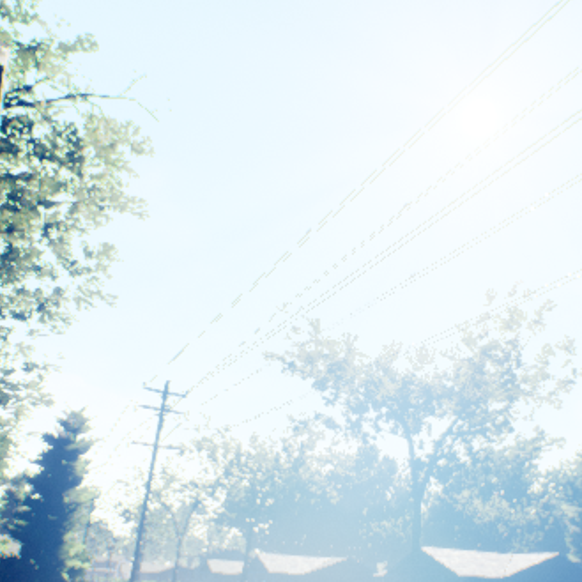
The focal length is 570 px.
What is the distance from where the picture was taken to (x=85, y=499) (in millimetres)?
46821

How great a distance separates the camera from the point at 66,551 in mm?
42632

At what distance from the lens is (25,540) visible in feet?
142

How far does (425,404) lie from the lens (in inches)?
1478

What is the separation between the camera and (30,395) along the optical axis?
50173 mm

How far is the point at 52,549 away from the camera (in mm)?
44501

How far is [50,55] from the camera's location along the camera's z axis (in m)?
25.6

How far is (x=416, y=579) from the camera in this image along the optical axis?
1176 inches
